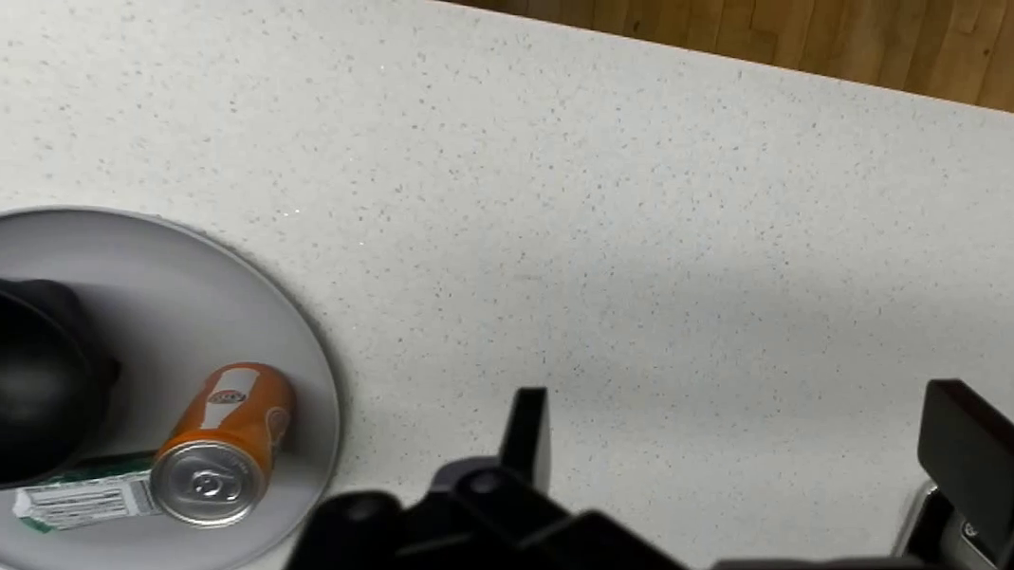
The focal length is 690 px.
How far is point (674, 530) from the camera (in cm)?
57.5
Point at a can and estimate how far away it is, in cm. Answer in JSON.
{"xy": [213, 463], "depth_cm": 36.4}
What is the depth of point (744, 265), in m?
0.504
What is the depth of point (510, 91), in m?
0.430
